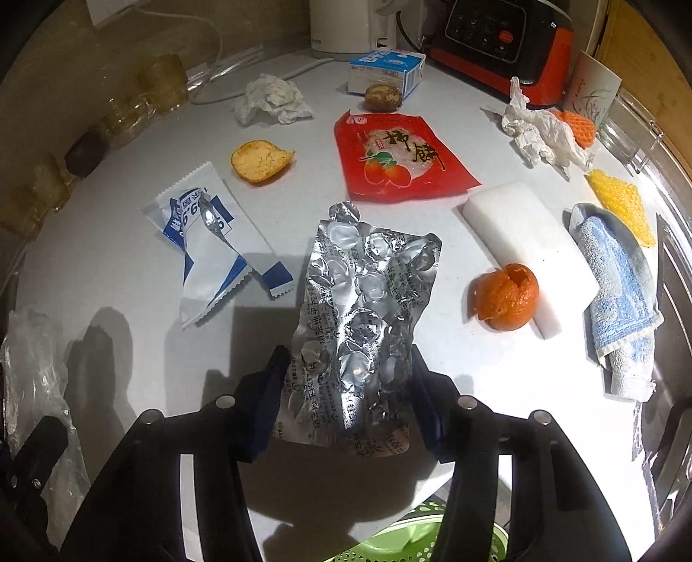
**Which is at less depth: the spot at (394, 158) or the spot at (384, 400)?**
the spot at (384, 400)

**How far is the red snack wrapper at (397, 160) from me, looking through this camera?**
around 17.8 centimeters

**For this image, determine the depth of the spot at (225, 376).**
around 12.4 centimeters

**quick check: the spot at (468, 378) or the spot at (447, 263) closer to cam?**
the spot at (468, 378)

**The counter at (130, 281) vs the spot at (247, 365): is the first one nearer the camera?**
no

